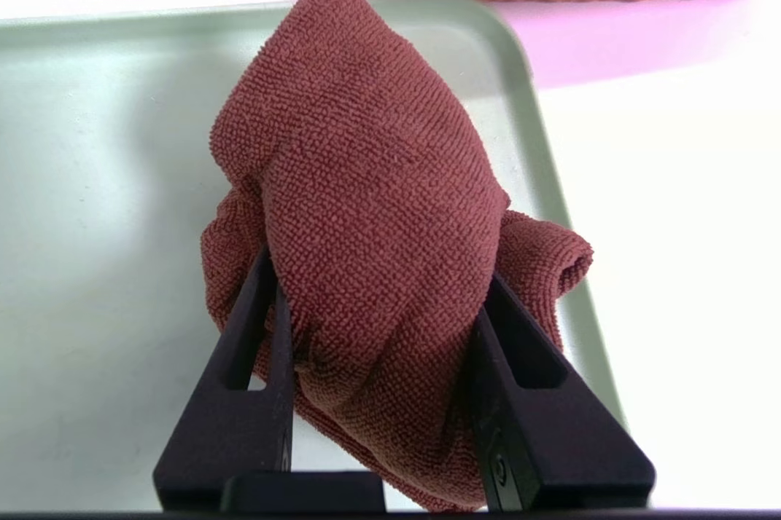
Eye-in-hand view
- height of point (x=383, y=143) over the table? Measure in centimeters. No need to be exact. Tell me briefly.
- It's 9 cm up.
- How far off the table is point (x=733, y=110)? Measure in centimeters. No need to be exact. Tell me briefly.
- Its height is 0 cm.
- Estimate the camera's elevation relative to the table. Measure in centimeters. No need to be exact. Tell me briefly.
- The camera is at 17 cm.
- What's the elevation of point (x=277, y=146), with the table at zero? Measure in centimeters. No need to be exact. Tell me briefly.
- It's 8 cm up.
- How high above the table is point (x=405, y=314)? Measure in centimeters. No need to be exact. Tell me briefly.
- It's 9 cm up.
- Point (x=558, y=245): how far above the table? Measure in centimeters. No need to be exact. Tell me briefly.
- Its height is 8 cm.
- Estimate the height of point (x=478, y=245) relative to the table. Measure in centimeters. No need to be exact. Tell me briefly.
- It's 9 cm up.
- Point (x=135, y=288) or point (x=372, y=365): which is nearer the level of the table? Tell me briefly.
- Point (x=135, y=288) is lower.
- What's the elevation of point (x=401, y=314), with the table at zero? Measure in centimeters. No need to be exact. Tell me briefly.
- Its height is 9 cm.
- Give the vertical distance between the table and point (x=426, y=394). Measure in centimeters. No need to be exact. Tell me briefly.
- Its height is 8 cm.
